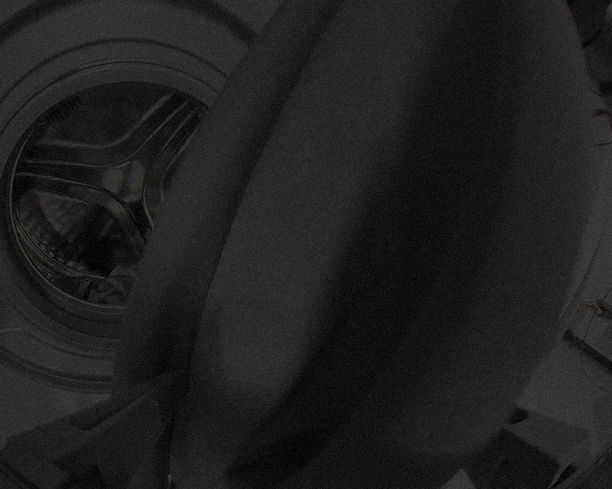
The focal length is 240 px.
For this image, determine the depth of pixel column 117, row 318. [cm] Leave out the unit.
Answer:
25.6
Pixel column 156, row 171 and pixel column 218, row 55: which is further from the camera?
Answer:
pixel column 156, row 171
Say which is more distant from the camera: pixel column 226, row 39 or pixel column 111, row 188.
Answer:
pixel column 111, row 188
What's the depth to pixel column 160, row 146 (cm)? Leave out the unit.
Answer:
40.0
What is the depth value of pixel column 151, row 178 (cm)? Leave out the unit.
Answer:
41.1
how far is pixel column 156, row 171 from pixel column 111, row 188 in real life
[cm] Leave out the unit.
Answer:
9.6
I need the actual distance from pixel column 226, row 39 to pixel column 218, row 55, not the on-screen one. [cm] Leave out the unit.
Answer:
1.9
